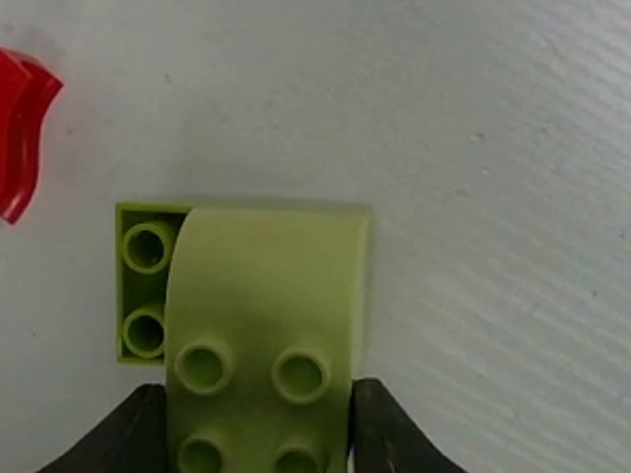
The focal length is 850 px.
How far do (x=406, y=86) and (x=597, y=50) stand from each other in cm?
3.7

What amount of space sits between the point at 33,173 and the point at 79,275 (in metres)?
0.024

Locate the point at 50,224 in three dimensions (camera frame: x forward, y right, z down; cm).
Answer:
(18.3, -5.8, -0.2)

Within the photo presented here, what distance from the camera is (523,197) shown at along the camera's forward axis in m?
0.167

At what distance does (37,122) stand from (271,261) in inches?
2.80

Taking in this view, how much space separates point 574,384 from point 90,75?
0.118m

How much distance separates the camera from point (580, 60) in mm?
164

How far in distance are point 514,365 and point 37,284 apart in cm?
10.4

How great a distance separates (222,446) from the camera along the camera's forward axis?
0.134 meters

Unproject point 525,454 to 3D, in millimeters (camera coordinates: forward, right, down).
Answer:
(170, 43, 45)

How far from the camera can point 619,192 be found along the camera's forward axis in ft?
0.539

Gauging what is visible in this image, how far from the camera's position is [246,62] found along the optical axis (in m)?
0.174

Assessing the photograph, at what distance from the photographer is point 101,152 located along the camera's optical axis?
0.590 ft

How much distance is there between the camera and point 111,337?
0.599 feet

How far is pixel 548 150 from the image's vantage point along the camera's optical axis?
6.52 inches

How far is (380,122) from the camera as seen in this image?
0.559 ft

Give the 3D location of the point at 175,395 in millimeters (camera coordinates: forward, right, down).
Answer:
(138, -23, 26)

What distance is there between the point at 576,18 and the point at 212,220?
79 mm
